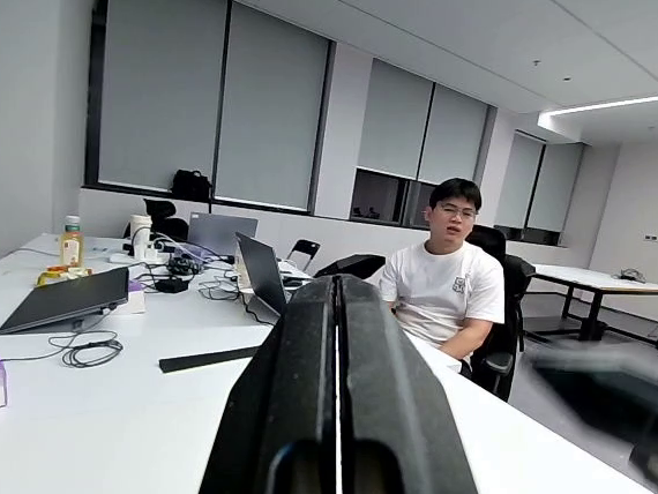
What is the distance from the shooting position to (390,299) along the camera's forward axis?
1.49 meters

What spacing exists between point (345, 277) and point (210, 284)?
1.26 m

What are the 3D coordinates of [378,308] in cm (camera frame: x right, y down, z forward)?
(1.1, 1.4, 7.8)

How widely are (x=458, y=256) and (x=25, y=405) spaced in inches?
51.84

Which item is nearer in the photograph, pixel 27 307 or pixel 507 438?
pixel 507 438

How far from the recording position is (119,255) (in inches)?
57.19

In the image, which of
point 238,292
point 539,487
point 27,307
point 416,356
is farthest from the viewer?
point 238,292

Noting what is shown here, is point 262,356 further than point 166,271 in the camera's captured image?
No

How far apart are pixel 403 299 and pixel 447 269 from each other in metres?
0.23

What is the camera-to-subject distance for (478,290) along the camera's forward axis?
134.3 centimetres

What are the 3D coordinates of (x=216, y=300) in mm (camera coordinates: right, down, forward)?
(-360, 173, 1112)

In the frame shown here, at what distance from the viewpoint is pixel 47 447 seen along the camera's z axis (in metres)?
0.44

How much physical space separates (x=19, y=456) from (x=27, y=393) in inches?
6.10

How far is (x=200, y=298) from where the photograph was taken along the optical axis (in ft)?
3.66

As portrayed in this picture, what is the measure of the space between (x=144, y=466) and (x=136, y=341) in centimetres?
39.4

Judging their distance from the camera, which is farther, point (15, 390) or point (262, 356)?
point (15, 390)

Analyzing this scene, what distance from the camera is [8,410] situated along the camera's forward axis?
0.49m

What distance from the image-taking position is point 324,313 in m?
0.08

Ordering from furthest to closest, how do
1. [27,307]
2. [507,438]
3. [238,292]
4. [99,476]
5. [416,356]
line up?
[238,292] > [27,307] > [507,438] > [99,476] > [416,356]

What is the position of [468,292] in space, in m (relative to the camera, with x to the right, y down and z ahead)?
(0.539, 0.178, 1.356)

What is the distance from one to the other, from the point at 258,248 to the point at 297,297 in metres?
0.97

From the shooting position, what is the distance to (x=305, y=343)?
6.9 centimetres

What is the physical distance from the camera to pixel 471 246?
1422 millimetres
